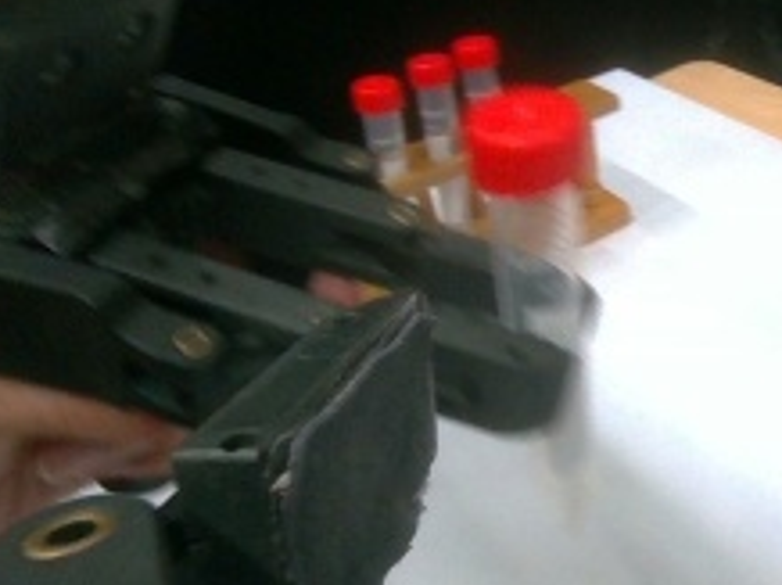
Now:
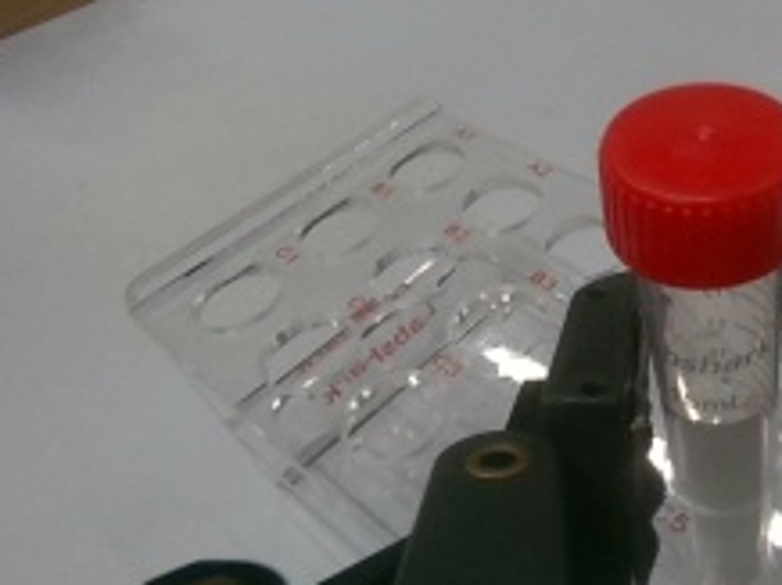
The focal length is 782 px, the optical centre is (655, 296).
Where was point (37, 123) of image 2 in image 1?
hidden
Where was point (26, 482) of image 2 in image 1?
out of view
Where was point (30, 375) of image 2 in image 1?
out of view
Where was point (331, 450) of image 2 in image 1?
out of view
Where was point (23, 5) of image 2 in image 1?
hidden
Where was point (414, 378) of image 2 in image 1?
out of view
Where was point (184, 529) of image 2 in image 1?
out of view
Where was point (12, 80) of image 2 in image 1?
hidden
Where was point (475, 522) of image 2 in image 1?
on the gripper
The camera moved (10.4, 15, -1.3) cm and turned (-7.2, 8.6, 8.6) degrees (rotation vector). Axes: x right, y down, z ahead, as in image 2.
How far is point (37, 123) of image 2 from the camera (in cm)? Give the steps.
In image 1: hidden, so can't triangulate
Depth ≈ 33.0 cm
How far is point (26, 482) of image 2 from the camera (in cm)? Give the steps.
In image 1: out of view, so can't triangulate
Depth ≈ 20.8 cm
